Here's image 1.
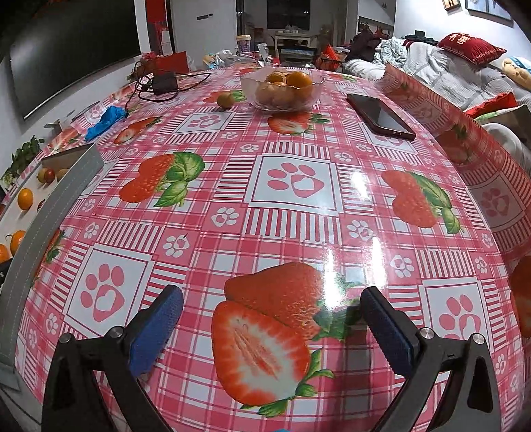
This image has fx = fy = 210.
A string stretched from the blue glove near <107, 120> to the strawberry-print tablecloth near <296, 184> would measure 409 millimeters.
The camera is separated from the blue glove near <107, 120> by 308 millimeters.
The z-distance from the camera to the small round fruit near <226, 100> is 279 millimeters.
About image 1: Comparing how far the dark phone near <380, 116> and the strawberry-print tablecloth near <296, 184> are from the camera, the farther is the dark phone.
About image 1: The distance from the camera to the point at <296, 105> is 258 millimeters.
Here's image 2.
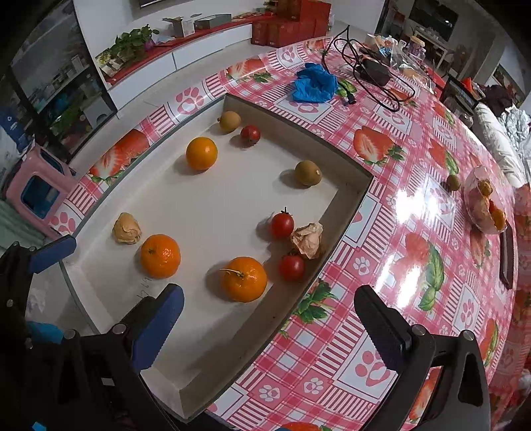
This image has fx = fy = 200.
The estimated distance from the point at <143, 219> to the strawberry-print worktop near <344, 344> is 233 millimeters.
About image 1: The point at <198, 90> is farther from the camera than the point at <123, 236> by 251 millimeters.
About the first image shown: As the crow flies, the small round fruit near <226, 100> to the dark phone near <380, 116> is 234 millimeters.
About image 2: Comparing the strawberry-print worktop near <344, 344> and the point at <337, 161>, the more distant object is the point at <337, 161>.
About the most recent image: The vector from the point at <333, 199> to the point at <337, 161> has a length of 41 millimeters.
